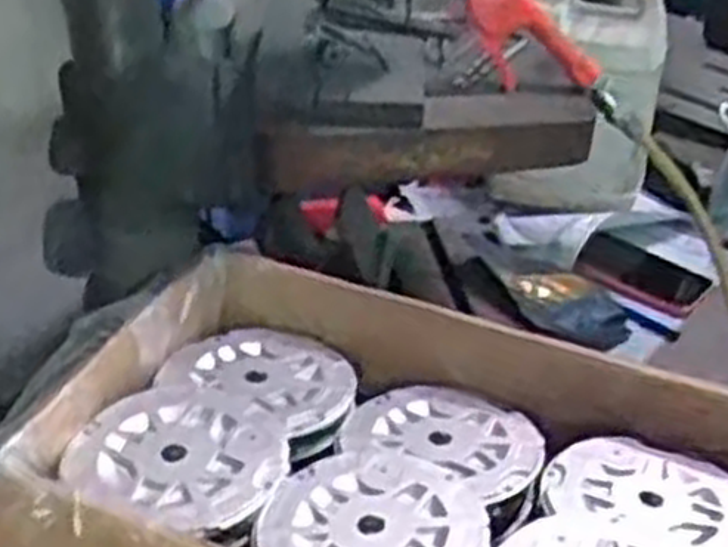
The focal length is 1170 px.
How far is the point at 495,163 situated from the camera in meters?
0.867

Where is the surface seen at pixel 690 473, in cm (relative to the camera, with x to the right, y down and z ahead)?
(21.3, 13.1, 74.4)

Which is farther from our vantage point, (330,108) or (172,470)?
(330,108)

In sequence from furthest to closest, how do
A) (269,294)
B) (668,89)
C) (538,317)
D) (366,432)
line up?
(668,89)
(538,317)
(269,294)
(366,432)

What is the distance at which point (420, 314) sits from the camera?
2.716 feet

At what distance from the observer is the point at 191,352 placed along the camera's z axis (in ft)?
2.769

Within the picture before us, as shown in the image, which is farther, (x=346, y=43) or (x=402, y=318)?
(x=346, y=43)

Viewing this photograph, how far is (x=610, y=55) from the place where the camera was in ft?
4.015

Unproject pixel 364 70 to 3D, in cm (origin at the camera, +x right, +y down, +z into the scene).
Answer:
(0.0, -15.1, 87.7)

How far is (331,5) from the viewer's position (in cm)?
97.6

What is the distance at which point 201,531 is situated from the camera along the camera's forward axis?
690 mm

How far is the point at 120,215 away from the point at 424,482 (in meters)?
0.390

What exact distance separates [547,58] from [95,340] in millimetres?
404

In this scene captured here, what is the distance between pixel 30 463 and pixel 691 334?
0.687 metres

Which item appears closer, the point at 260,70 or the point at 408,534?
the point at 408,534

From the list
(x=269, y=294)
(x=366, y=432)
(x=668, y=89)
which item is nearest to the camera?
(x=366, y=432)

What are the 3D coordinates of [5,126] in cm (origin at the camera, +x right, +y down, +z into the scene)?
(-44.5, -18.2, 149.8)

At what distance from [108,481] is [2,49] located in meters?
0.852

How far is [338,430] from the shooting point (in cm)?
80.2

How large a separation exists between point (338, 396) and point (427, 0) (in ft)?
1.098

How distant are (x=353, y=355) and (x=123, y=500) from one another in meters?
0.227

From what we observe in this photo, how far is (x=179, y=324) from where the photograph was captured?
833mm

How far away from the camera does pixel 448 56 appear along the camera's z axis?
936mm
